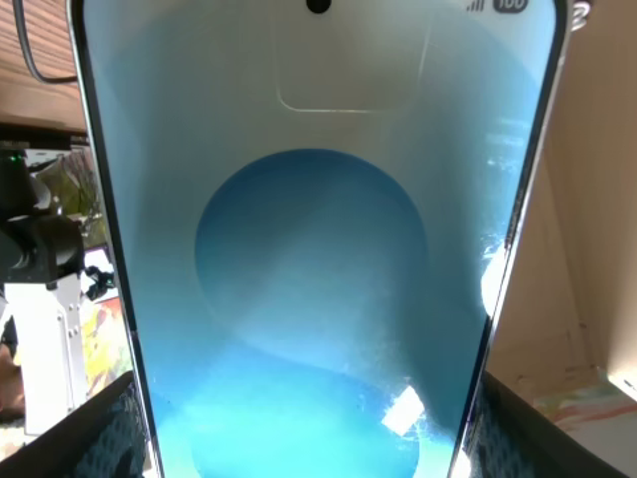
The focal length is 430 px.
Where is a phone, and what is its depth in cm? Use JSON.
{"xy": [317, 126], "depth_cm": 6.5}
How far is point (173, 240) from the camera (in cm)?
7.4
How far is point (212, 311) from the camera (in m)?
0.080
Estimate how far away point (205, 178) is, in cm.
6.9
